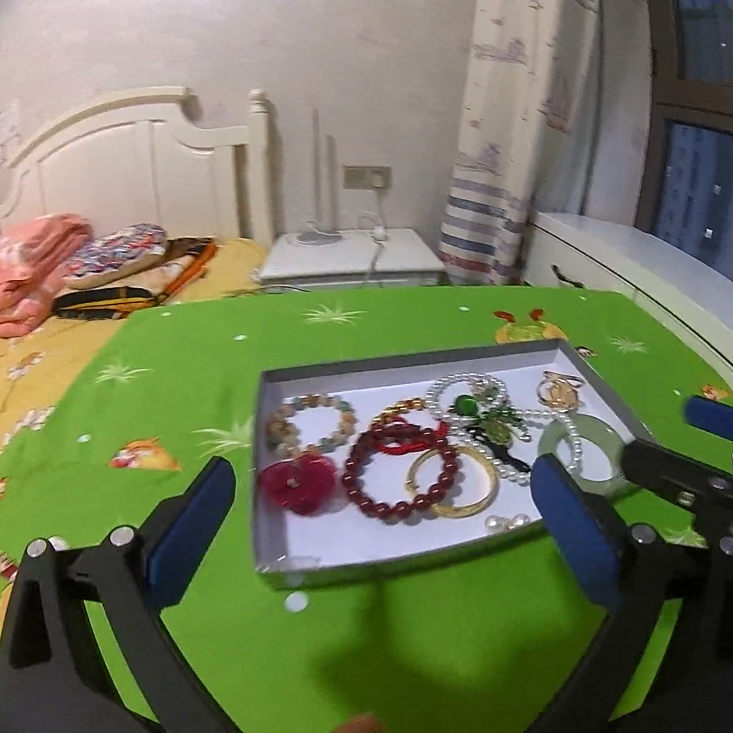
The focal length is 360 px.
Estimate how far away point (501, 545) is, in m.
0.189
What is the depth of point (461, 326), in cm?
41.5
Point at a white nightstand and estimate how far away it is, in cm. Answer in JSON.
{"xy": [405, 261], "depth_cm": 101.5}
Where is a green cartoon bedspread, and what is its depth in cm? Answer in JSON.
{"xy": [466, 647], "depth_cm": 14.3}
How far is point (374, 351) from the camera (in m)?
0.365
